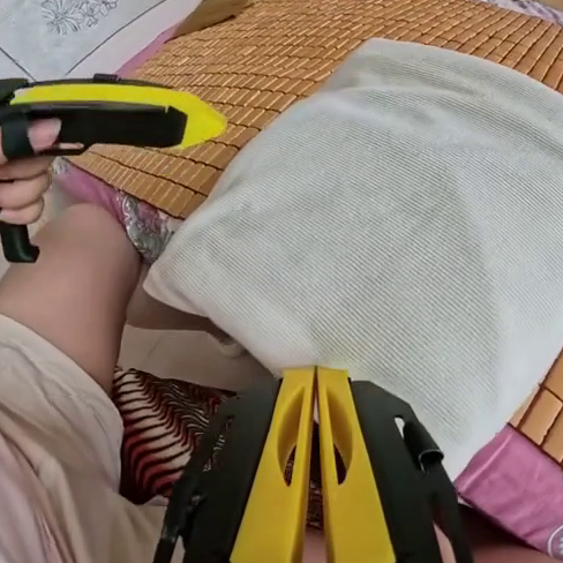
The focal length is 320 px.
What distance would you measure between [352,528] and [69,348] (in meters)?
0.375

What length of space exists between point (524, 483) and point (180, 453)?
32.7cm

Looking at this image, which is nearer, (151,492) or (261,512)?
(261,512)

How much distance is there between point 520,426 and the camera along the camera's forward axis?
193mm

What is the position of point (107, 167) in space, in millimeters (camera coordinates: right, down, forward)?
(-282, -198, 495)

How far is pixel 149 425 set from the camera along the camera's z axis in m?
0.320

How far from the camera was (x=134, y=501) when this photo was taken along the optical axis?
10.77 inches

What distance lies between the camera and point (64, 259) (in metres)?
0.387

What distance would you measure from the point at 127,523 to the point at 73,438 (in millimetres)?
102

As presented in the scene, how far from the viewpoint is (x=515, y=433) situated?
0.629 feet

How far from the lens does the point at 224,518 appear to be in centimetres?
5.7

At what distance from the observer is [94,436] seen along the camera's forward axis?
0.888ft

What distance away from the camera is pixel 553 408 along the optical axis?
0.189 meters

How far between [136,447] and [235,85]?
0.575 meters

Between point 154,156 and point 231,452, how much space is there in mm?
476

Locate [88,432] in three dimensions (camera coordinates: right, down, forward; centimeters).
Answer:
(-19.6, 13.5, 26.8)

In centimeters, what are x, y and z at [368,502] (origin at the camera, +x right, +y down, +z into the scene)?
(1.9, 4.8, 5.9)

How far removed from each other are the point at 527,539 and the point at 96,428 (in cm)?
42.5

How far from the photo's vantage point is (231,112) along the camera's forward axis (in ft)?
1.591
